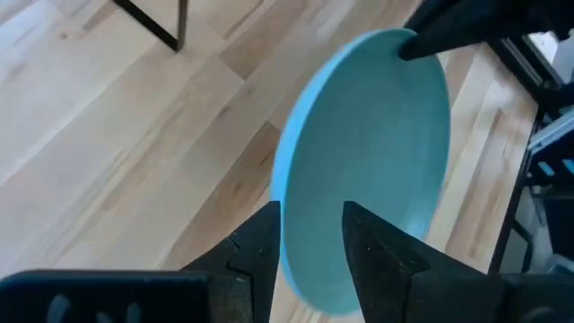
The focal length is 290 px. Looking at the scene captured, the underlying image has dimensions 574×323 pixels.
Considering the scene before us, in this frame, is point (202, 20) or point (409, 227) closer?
point (409, 227)

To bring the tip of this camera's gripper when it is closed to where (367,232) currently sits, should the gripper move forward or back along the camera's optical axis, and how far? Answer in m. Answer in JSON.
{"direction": "back", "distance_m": 0.030}

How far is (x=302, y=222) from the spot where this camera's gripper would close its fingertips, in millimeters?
55

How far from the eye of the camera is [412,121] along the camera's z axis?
22.0 cm

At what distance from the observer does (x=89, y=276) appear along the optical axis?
0.04 meters

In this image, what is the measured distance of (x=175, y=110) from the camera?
28.8cm

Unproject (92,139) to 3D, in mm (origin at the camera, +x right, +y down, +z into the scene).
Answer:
(-174, -22, 255)

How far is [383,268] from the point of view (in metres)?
0.07

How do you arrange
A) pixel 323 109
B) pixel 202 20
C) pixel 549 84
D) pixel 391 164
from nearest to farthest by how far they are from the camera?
pixel 323 109
pixel 391 164
pixel 202 20
pixel 549 84

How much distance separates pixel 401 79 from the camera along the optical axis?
0.651 ft

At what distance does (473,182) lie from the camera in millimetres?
458

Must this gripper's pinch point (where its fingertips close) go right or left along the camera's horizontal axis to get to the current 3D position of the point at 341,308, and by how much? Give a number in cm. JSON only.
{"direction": "right", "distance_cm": 2.3}

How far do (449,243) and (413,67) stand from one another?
321 millimetres

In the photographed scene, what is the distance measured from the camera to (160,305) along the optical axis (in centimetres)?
3.6

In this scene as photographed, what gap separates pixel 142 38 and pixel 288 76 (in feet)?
0.52

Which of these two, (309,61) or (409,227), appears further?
(309,61)

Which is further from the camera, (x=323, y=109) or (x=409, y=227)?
(x=409, y=227)

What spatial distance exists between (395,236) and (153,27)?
31.1 centimetres

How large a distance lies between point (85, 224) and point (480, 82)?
60.2cm

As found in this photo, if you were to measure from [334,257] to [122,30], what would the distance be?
28.2 cm

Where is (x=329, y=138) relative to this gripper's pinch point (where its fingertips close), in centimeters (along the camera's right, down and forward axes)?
(1.4, -3.4, 6.4)

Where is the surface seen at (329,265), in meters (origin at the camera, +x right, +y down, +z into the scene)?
(0.025, 0.063, 0.179)

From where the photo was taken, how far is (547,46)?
1.937 feet

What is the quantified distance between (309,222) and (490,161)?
0.46m

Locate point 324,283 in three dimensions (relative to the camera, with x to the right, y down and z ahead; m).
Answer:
(0.021, 0.071, 0.173)

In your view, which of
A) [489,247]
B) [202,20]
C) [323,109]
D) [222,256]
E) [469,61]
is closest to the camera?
[222,256]

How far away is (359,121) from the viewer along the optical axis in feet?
0.62
